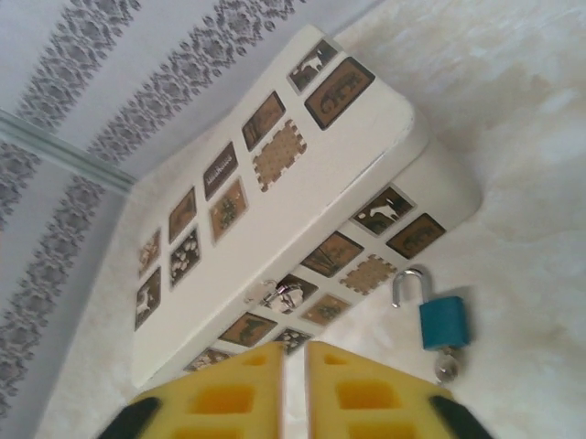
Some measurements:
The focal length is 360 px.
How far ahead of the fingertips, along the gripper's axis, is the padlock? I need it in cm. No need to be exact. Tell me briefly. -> 8 centimetres in the pointing direction.
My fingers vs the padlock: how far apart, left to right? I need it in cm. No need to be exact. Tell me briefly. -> Approximately 8 centimetres right.
